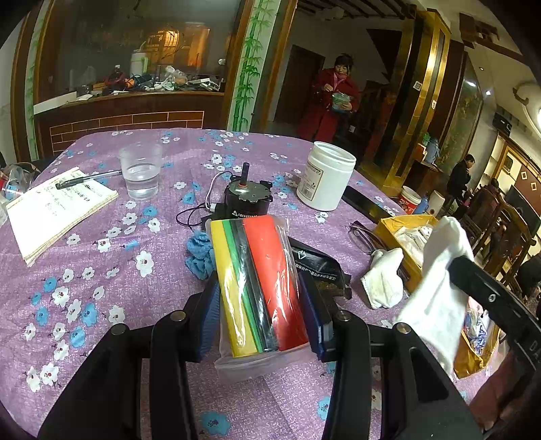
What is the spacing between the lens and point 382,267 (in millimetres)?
209

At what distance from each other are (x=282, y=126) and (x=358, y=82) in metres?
2.10

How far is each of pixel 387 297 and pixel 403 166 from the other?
2115mm

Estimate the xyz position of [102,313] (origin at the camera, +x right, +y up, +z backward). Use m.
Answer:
(-0.138, -0.080, -0.131)

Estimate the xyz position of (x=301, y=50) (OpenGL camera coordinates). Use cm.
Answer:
(85.3, 354.6, -316.7)

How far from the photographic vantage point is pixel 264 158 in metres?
0.48

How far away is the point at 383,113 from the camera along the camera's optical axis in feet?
5.27

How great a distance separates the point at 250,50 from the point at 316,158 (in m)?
1.06

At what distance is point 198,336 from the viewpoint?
66 millimetres

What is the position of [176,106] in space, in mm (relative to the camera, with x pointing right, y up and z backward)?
(-413, 570, -855)

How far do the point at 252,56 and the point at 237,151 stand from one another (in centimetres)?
90.7

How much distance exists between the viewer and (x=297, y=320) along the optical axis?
96mm

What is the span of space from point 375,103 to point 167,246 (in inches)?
134.87

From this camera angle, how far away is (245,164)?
0.765 feet

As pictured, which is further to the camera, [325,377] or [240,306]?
[325,377]

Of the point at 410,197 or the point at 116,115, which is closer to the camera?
the point at 116,115

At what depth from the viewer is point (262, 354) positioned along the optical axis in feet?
0.28

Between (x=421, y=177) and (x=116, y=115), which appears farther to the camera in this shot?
(x=421, y=177)

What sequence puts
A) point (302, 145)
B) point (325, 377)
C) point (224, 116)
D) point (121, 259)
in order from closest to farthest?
1. point (325, 377)
2. point (121, 259)
3. point (302, 145)
4. point (224, 116)

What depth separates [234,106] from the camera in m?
1.10

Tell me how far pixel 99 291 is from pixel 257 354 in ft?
0.52

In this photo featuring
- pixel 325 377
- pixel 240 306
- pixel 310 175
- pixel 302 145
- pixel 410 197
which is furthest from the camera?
pixel 410 197

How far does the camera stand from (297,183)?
0.40 meters
